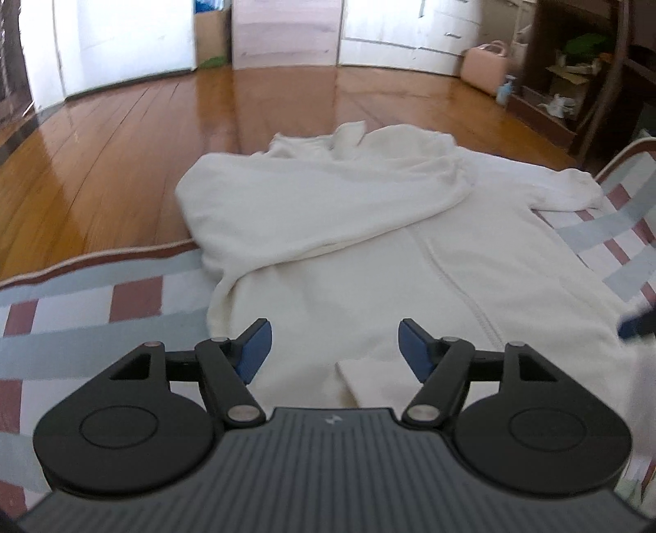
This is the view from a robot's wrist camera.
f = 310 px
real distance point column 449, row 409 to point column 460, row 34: 164.7cm
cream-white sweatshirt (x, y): column 369, row 254
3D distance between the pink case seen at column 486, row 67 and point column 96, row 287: 154.3cm
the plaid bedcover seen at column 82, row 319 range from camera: 27.5cm
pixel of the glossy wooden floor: column 163, row 131
